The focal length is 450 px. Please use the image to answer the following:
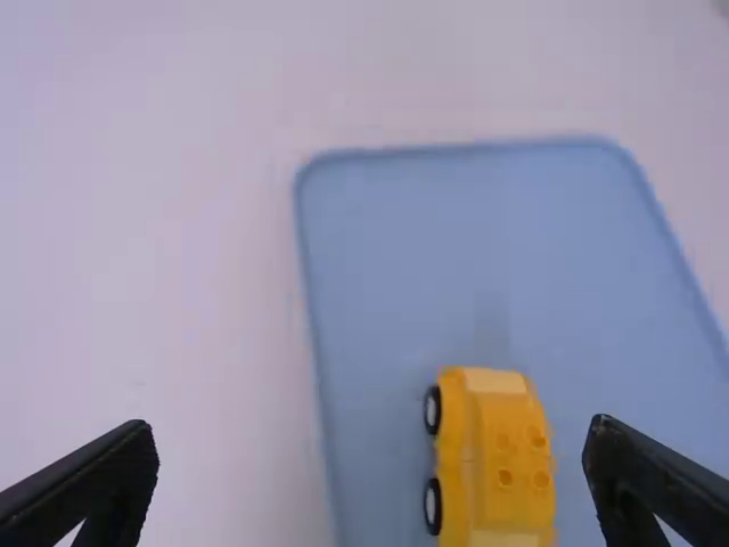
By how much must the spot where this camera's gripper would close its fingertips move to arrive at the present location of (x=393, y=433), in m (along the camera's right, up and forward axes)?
(0.015, -0.055, 0.164)

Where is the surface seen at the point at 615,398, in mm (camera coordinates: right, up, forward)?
(159, -76, 283)

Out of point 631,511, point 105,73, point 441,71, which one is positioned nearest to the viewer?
point 631,511

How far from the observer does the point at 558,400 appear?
0.912ft

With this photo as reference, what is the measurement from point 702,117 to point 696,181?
79 mm

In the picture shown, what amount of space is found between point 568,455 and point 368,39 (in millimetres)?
362

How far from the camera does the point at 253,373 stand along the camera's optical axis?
0.876 feet

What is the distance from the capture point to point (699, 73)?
427 millimetres

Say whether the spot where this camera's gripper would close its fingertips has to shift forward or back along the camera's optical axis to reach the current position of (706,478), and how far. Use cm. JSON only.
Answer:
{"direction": "back", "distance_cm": 3.0}

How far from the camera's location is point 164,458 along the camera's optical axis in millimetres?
244

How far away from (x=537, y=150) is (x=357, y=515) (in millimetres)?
296

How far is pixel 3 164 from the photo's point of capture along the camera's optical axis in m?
0.303

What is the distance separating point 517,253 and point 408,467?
0.540 feet

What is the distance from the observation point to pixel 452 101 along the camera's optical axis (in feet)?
1.222

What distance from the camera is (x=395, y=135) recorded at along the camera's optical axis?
0.351 m

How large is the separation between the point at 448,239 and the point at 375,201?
5.9cm

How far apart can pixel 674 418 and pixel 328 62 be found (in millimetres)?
368

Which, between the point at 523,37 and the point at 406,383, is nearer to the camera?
the point at 406,383

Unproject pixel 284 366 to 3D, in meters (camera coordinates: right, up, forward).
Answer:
(-0.049, -0.053, 0.271)

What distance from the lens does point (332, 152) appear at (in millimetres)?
336

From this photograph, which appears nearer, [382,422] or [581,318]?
[382,422]

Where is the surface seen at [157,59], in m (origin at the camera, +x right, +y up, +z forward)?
(-0.167, 0.176, 0.356)

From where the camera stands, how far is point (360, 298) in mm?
291

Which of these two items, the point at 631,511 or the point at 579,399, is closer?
the point at 631,511

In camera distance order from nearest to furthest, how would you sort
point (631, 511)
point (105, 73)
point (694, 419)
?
point (631, 511), point (694, 419), point (105, 73)

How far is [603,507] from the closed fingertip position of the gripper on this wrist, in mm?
48

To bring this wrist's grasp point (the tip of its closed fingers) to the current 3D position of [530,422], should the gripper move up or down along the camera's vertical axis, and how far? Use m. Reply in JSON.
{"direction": "down", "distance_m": 0.030}
